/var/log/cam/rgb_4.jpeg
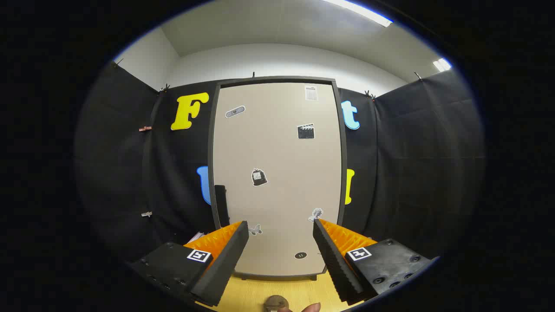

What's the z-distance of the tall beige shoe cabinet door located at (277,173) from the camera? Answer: Seen from the camera, the tall beige shoe cabinet door located at (277,173) lies at a depth of 33.8 cm.
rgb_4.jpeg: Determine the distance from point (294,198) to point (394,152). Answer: The Euclidean distance from point (294,198) to point (394,152) measures 78.0 cm.
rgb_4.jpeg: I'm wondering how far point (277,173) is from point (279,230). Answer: Point (279,230) and point (277,173) sit about 17.8 cm from each other.
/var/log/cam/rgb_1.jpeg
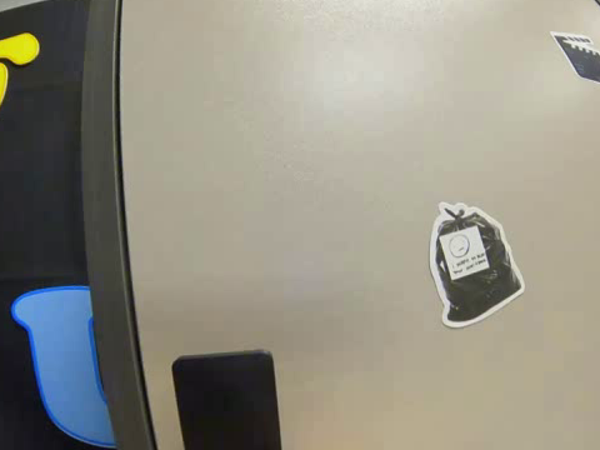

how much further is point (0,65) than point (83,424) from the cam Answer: Along the optical axis, point (0,65) is offset behind point (83,424) by 11.7 cm.
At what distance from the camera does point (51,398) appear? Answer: From the lens, point (51,398) is about 46.2 cm away.
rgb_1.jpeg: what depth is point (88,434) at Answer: From the lens, point (88,434) is about 45.8 cm away.
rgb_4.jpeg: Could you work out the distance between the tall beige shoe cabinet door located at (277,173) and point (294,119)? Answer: The 3D distance between the tall beige shoe cabinet door located at (277,173) and point (294,119) comes to 15.9 cm.
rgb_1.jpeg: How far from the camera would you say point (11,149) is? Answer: Point (11,149) sits 55.6 cm from the camera.
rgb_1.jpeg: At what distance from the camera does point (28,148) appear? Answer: The distance from the camera to point (28,148) comes out to 56.4 cm.
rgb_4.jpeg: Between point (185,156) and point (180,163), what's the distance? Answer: The actual distance between point (185,156) and point (180,163) is close to 6.8 cm.
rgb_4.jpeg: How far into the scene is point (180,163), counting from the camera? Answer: The camera sees point (180,163) at a depth of 74.8 cm.
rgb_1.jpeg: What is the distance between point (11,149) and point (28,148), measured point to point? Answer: In the real scene, point (11,149) and point (28,148) are separated by 3.1 cm, point to point.
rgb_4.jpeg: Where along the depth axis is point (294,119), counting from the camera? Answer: The distance from the camera to point (294,119) is 33.8 cm.
